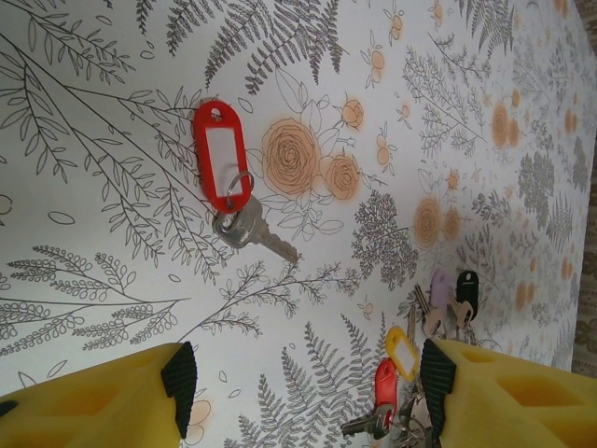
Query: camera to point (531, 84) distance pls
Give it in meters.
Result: 0.436
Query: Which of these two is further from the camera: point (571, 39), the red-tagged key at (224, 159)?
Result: point (571, 39)
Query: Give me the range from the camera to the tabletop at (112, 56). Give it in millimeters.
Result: 131
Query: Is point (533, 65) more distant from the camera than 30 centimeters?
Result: Yes.
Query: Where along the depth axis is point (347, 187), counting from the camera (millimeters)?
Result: 221
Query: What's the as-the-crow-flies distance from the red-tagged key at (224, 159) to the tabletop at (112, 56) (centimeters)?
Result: 5.6
